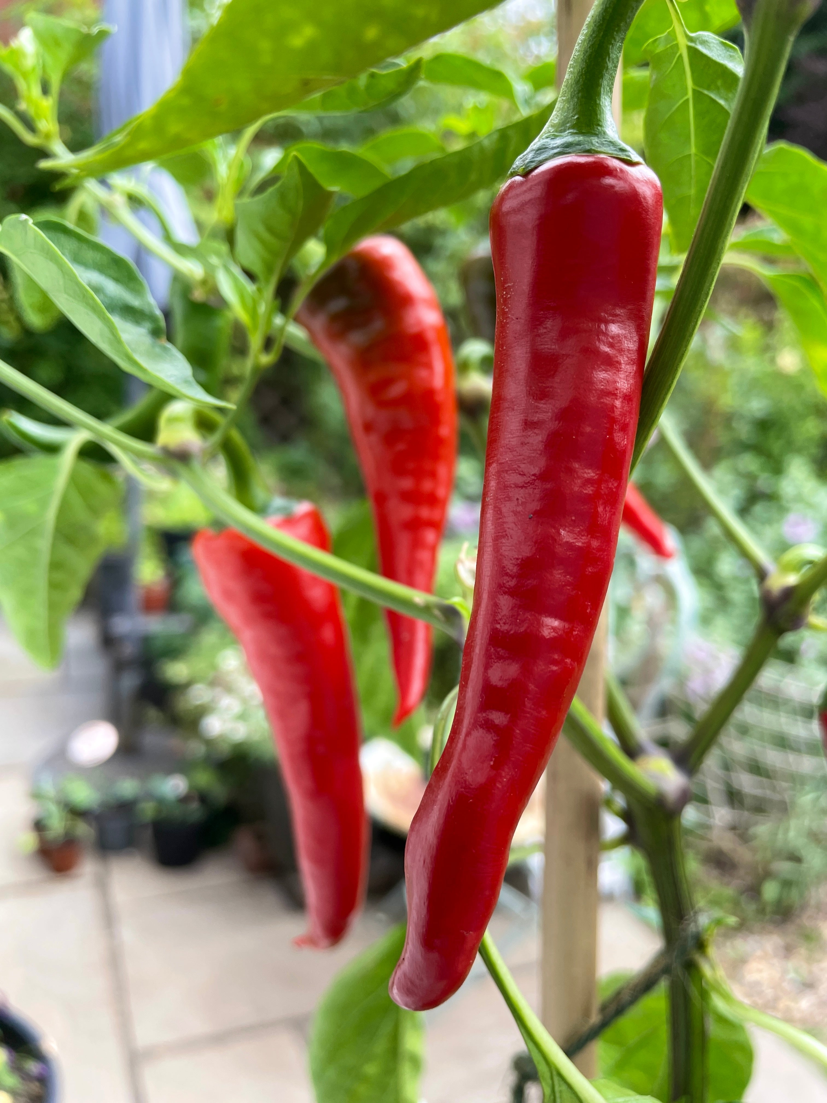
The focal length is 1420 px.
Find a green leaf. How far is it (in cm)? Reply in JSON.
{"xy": [432, 184], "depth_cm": 26.8}
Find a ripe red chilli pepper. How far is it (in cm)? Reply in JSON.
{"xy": [394, 418], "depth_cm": 32.4}
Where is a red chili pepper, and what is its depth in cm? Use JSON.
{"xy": [537, 515], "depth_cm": 22.4}
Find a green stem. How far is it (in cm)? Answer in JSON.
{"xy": [322, 558], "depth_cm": 28.2}
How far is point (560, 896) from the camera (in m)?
0.320
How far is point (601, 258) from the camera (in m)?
0.223
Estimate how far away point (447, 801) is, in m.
0.228
